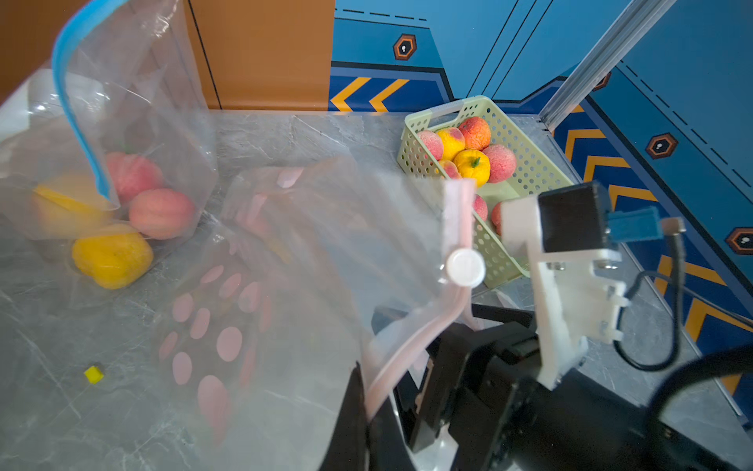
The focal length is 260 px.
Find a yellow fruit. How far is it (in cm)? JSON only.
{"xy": [471, 162], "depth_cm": 45.3}
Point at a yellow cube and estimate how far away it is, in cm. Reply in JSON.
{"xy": [92, 373], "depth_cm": 27.0}
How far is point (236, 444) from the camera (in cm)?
27.1
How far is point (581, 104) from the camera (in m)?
0.645
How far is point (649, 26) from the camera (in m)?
0.511
